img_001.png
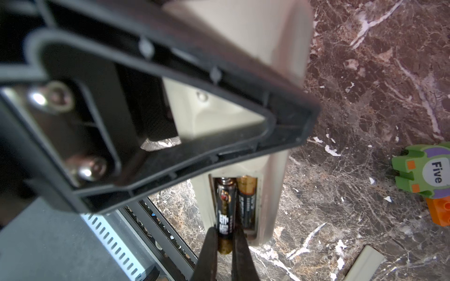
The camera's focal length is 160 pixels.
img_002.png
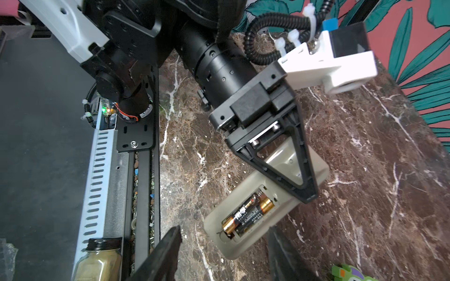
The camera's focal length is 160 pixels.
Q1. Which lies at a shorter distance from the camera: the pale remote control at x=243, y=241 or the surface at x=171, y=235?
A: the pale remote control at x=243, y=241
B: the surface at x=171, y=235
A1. B: the surface at x=171, y=235

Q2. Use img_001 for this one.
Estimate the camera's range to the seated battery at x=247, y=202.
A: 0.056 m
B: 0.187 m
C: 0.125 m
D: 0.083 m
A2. D: 0.083 m

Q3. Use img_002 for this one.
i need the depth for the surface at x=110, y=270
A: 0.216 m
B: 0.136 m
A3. A: 0.216 m

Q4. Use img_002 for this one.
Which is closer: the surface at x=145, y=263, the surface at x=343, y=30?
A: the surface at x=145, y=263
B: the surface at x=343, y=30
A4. A: the surface at x=145, y=263

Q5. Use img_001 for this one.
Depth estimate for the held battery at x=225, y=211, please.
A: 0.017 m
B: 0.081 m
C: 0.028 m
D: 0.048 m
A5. B: 0.081 m

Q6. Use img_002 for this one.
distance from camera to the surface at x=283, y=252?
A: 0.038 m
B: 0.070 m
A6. B: 0.070 m

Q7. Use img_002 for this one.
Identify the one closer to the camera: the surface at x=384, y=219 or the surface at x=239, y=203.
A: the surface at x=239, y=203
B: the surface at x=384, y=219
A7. A: the surface at x=239, y=203

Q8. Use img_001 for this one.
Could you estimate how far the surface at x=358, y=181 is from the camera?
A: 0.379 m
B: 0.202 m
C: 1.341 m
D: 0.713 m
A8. B: 0.202 m

